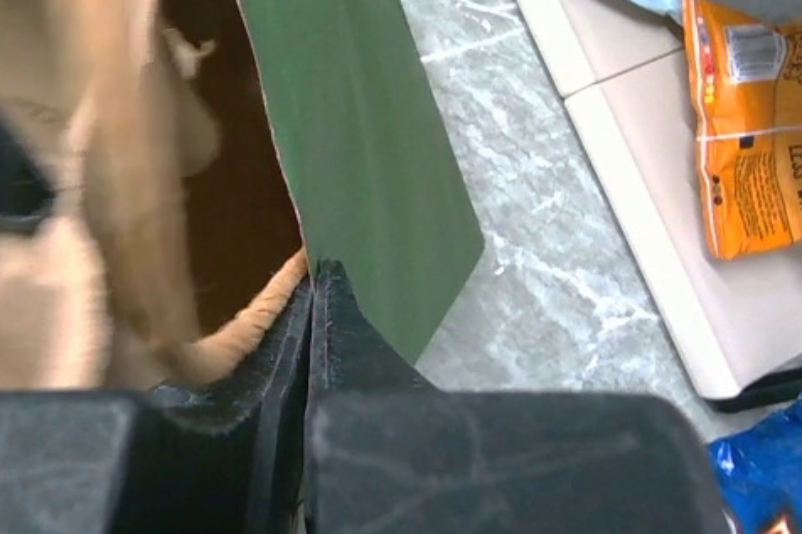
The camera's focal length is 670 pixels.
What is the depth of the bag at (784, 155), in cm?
42.7
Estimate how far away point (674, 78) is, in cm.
47.1
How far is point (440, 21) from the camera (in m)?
0.470
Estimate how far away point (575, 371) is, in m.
0.448
